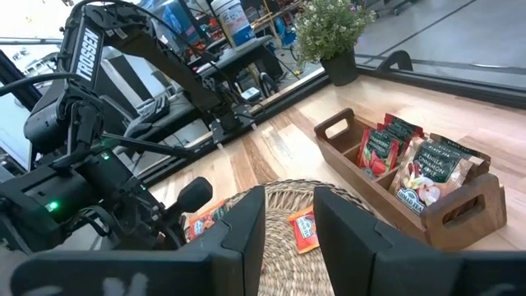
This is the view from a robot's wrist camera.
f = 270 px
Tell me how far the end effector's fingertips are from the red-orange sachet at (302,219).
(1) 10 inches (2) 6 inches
1
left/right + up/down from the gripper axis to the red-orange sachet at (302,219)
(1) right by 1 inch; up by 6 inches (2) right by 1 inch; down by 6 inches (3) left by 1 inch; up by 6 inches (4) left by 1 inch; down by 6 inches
2
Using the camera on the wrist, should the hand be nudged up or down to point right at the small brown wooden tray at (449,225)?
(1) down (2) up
1
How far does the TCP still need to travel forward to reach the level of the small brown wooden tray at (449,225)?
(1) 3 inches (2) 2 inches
1
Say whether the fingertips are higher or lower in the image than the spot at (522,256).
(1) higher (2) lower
1
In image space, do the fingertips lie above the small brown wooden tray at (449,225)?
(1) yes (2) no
1
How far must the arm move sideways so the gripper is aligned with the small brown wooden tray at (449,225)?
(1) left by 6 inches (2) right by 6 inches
2
